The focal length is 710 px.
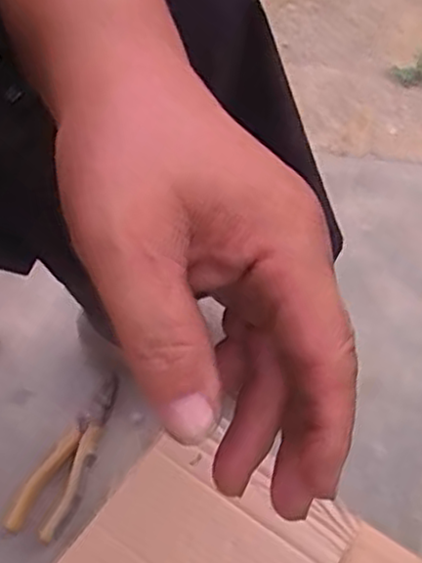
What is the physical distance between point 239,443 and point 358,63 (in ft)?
2.71

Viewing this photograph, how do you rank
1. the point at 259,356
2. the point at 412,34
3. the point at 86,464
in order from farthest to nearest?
the point at 412,34, the point at 86,464, the point at 259,356

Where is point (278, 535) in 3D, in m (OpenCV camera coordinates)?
(0.057, 0.214, 0.584)

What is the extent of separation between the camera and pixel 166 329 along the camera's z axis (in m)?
0.20

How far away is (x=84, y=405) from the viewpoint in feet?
2.30

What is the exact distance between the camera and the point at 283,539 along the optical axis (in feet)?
1.91

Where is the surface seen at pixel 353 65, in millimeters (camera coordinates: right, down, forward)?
(193, -290, 971)

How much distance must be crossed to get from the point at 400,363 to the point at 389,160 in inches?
10.93

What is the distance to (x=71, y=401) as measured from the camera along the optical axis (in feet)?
2.32

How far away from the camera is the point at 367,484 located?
0.64 metres

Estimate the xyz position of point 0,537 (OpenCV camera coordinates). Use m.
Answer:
(-0.186, 0.228, 0.641)

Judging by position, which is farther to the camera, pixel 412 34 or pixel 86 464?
pixel 412 34

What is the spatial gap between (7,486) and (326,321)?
53.7 centimetres

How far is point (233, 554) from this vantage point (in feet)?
1.92

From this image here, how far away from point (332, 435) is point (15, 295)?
629mm

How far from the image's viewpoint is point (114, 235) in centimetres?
20.4

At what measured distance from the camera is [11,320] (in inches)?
30.74

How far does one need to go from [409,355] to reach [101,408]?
313 mm

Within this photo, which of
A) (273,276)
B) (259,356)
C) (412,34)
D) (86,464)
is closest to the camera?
(273,276)

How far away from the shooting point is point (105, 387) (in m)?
0.72

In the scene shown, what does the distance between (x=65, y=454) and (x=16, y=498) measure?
58mm

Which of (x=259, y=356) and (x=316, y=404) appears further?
(x=259, y=356)

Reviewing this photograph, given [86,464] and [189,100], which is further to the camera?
[86,464]
